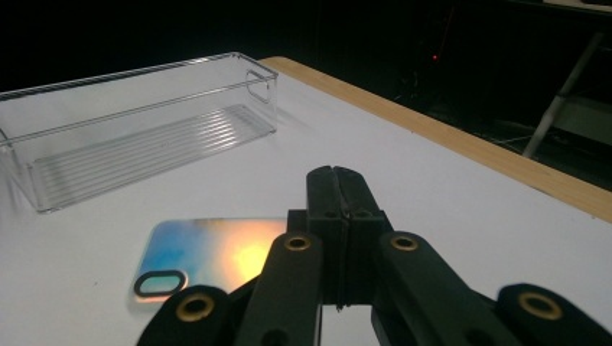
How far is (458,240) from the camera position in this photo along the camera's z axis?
268 mm

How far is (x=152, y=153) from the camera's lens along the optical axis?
1.137 feet

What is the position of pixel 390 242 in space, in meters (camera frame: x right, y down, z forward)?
(0.019, 0.016, 0.069)

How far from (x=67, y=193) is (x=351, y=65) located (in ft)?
4.691

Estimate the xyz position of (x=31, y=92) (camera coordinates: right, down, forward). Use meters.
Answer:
(-0.279, -0.081, 0.317)

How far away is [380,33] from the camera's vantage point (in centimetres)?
141.8

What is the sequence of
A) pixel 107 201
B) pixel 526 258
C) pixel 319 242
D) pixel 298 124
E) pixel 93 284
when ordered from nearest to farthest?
pixel 319 242 → pixel 93 284 → pixel 526 258 → pixel 107 201 → pixel 298 124

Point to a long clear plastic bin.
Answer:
[136,123]

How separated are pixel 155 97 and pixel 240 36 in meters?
0.835

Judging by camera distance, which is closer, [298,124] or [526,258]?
[526,258]

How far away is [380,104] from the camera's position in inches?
20.31

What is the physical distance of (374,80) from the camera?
1548mm

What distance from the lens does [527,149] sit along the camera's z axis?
4.681ft

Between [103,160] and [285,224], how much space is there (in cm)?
21.3

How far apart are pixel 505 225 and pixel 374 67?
1357 millimetres

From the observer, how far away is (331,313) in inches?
8.32

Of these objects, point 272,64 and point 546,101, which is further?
point 546,101

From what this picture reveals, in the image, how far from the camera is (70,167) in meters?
0.320
